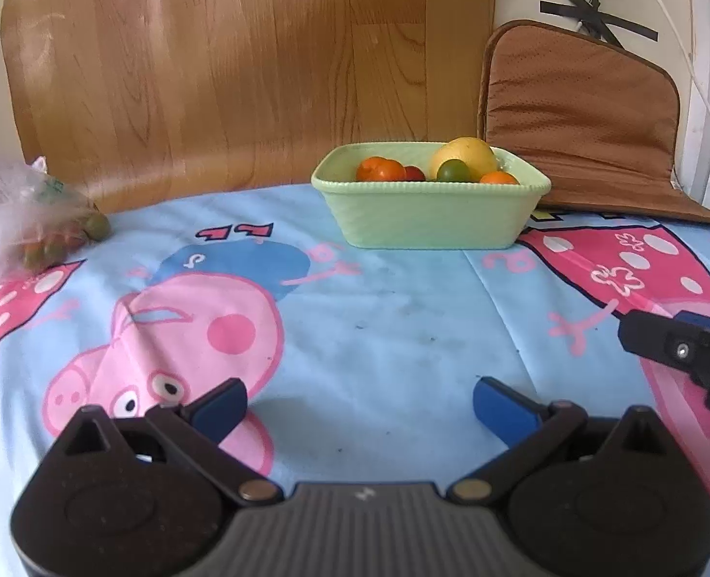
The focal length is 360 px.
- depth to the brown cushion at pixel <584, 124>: 39.6 cm
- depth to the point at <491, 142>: 42.4 cm
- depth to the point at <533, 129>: 40.9 cm
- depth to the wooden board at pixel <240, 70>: 37.7 cm
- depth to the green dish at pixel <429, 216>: 23.2 cm
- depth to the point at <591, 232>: 27.0 cm
